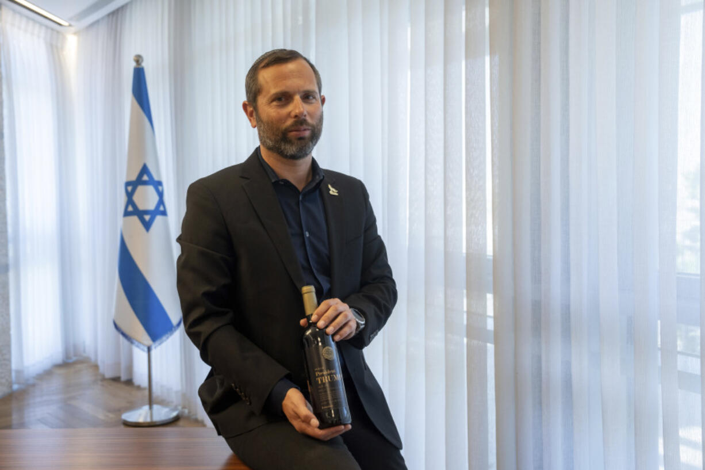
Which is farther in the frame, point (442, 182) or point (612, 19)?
point (442, 182)

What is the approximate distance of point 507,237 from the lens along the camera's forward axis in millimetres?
2129

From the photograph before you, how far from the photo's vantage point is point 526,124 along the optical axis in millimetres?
2041

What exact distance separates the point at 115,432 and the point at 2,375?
3608 mm

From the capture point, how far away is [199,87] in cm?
406

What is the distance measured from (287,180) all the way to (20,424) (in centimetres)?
348

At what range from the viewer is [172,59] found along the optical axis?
4348 mm

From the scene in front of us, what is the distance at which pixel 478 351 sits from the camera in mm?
2252

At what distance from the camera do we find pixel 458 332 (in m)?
2.35

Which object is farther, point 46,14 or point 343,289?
point 46,14

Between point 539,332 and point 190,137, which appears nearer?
point 539,332

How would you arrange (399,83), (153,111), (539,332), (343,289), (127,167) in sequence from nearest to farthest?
1. (343,289)
2. (539,332)
3. (399,83)
4. (127,167)
5. (153,111)

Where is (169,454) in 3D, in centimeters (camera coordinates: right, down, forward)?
(-53, 64, 168)

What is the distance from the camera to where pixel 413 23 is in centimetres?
248

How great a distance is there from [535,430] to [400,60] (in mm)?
1601

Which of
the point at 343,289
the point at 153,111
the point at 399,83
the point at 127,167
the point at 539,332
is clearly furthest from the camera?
the point at 153,111

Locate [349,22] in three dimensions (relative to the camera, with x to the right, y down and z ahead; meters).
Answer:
(-0.02, -1.03, 2.79)

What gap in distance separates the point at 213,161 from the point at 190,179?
338 mm

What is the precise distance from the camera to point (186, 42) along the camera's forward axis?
415 centimetres

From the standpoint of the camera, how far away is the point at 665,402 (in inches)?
67.8

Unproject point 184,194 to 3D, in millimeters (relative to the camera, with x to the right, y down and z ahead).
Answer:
(-1232, -295, 4230)

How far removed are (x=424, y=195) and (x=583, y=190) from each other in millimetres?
725

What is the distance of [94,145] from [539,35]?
4661 millimetres
